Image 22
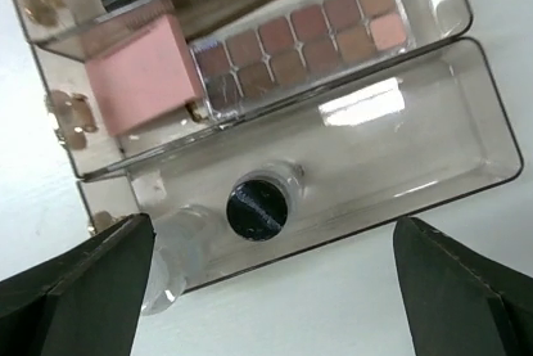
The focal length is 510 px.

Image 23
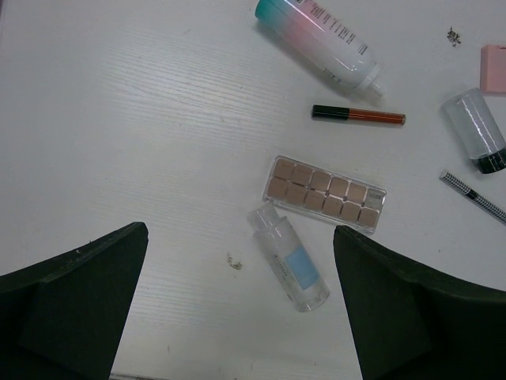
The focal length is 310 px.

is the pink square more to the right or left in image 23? right
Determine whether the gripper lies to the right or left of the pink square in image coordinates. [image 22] right
